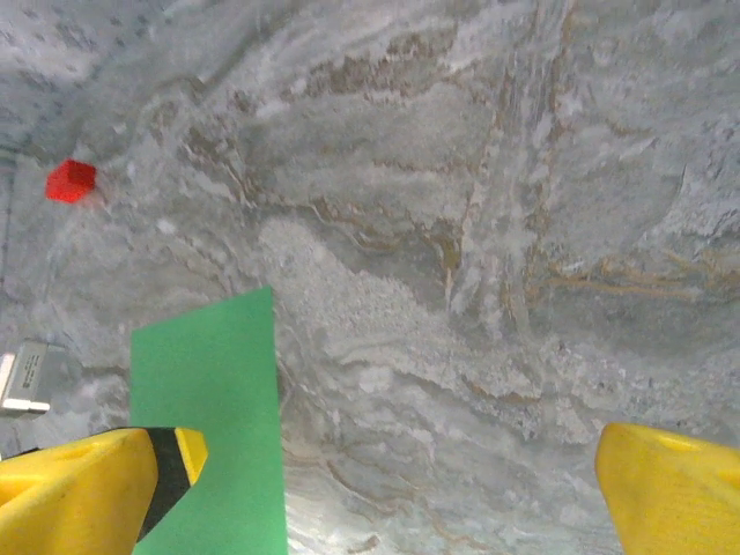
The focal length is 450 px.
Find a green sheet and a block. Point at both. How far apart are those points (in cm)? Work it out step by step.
Green sheet: at (214, 406), depth ≈ 34.4 cm
Block: at (71, 182), depth ≈ 51.7 cm
Offset in the image plane ≈ 30.9 cm
Depth offset = 51.7 − 34.4 = 17.3 cm
Distance = √(offset in the image plane² + depth offset²) = √(30.9² + 17.3²) = 35.4 cm
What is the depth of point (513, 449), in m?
0.21
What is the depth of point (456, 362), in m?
0.24
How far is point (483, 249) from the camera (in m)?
0.24
